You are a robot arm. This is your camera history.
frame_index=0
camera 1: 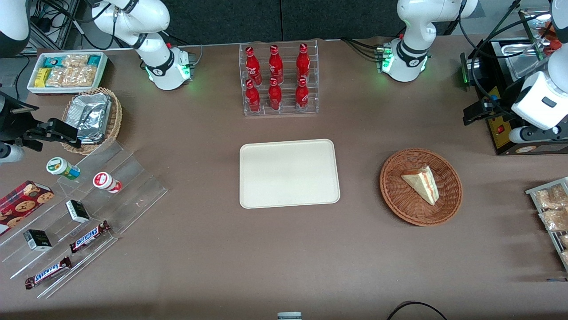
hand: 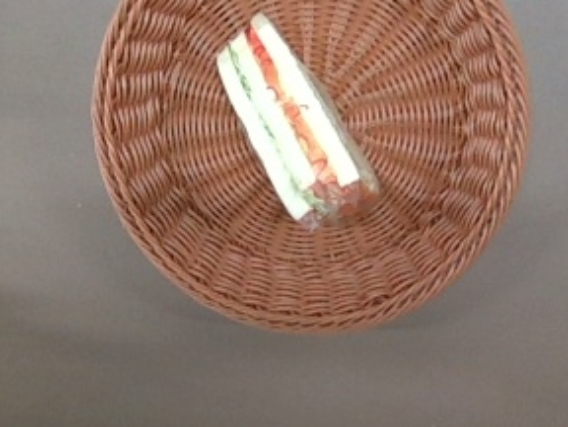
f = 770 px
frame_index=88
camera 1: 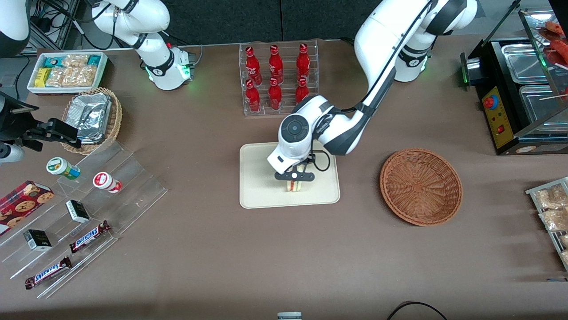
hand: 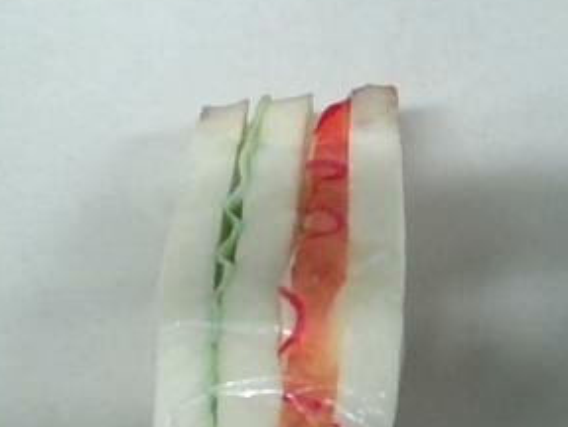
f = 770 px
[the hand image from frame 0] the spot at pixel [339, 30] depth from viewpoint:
54.6 centimeters
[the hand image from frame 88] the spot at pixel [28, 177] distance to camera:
22.5 centimeters
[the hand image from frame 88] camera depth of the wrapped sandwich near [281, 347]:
13.4 centimeters
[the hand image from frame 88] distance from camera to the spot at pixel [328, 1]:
21.2 centimeters
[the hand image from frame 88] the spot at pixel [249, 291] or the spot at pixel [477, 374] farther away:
the spot at pixel [477, 374]
